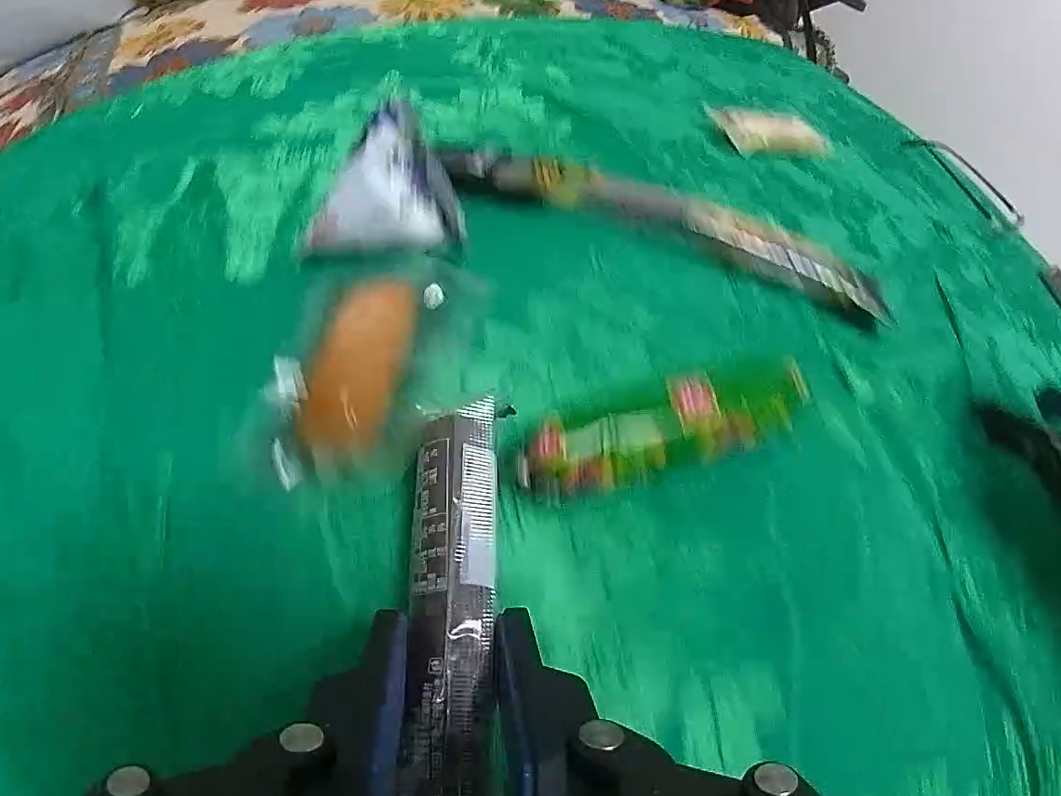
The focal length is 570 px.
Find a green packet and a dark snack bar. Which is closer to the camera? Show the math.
Green packet: at (665, 429), depth ≈ 15.3 cm
Dark snack bar: at (453, 587), depth ≈ 11.9 cm
Comparison: 11.9 < 15.3
Answer: dark snack bar
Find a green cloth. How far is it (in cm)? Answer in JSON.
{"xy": [70, 494], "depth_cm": 14.7}
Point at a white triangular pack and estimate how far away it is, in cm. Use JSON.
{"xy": [391, 192], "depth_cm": 17.5}
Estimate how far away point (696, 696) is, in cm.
12.9
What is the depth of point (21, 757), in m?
0.110
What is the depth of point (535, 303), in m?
0.189
